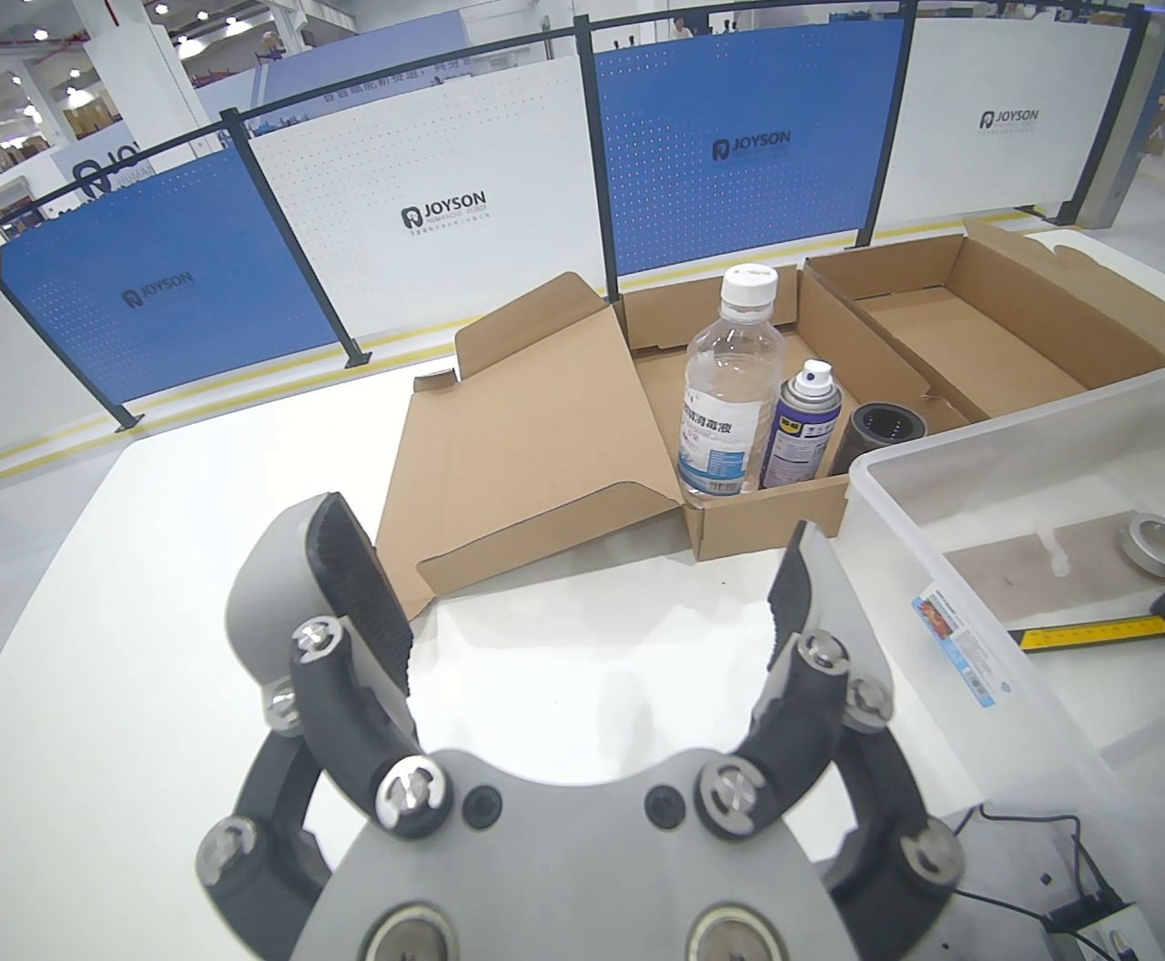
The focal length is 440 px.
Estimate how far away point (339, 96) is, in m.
1.70
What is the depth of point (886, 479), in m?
0.27
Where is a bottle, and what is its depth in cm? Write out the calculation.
Pixel: (734, 359)
Opposite edges: (685, 375), (778, 387)
Size in pixels = sqrt((778 - 685)**2 + (387 - 375)**2) = 94 px
True size ~ 5.9 cm
Depth = focal length * true size / size in pixels = 440 * 5.9 / 94 = 27.6 cm
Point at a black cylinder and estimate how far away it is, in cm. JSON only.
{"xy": [879, 425], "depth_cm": 32.0}
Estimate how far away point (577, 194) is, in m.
2.05
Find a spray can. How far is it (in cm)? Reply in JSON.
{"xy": [811, 399], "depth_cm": 29.4}
